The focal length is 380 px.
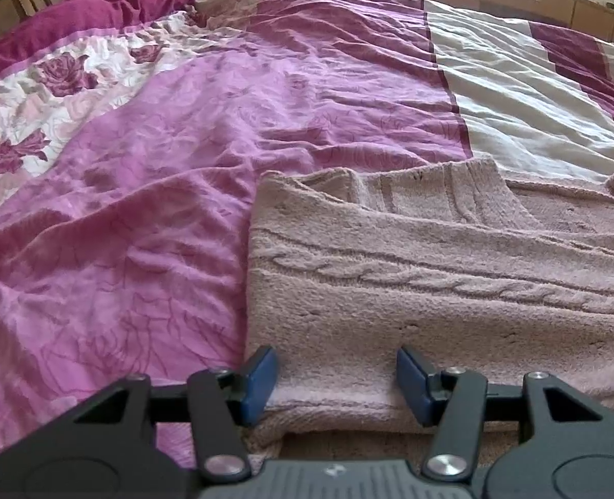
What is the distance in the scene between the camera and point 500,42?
2.128ft

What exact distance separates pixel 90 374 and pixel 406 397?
143 millimetres

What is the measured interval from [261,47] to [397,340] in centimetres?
62.6

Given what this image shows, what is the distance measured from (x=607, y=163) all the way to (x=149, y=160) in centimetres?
46.1

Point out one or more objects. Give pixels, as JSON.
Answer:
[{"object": "bedcover", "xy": [151, 178]}, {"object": "pale pink cable-knit sweater", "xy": [459, 265]}]

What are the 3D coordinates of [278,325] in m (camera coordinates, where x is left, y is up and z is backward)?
(0.013, -0.034, -0.171)

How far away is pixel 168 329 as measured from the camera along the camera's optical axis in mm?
176

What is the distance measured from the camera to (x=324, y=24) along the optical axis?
2.166 feet

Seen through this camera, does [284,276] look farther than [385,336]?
Yes

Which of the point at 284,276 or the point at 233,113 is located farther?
the point at 233,113

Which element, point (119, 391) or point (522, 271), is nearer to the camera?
point (119, 391)

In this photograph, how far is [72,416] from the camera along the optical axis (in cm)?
6.8

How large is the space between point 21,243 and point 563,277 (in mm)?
363

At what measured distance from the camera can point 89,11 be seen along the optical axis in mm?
571

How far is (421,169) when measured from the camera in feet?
0.898

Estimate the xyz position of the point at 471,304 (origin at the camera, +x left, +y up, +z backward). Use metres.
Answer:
(-0.079, -0.026, -0.169)

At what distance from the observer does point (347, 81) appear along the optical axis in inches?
18.57

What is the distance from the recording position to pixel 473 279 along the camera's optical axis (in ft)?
0.602
